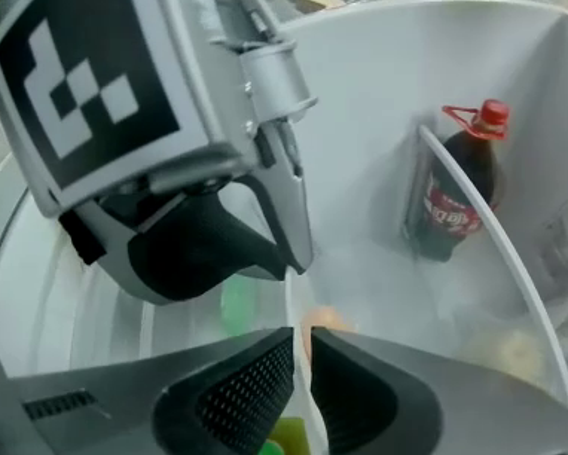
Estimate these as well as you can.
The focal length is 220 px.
Question: Is the surface at <164, 336> at less than 800 millimeters from the camera?
Answer: yes

Question: what depth is the surface at <271, 73> at
(in millimeters) Use a full sentence.
Answer: From the lens, the surface at <271, 73> is about 97 millimeters away.

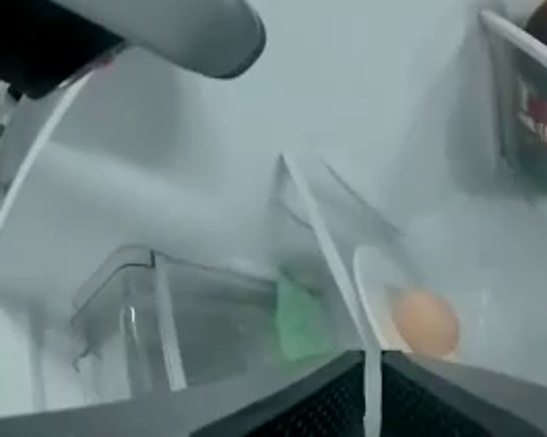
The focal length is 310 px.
Question: Is the surface at <312, 299> at less than 1000 millimeters from the camera?
Answer: yes

Question: what depth is the surface at <131, 330> at
(in millimeters) Use a full sentence.
Answer: From the lens, the surface at <131, 330> is about 257 millimeters away.

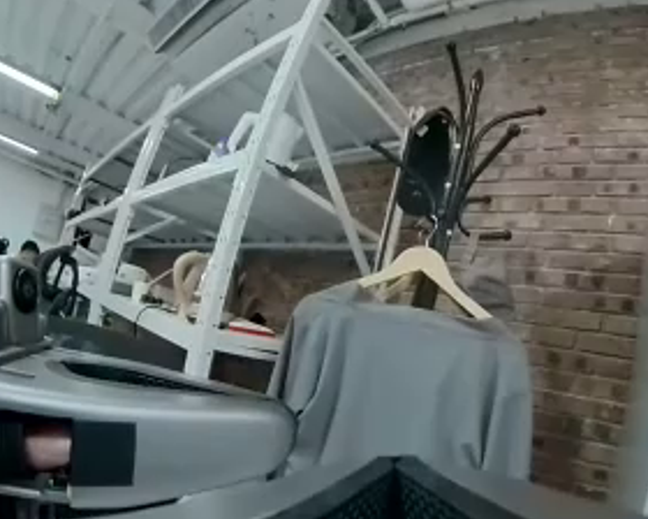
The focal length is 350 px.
Question: Is the surface at <230, 103> at less than 850 millimeters from the camera?
Answer: no

Question: what depth is the surface at <274, 47> at
(in millimeters) Use a full sentence.
Answer: From the lens, the surface at <274, 47> is about 986 millimeters away.

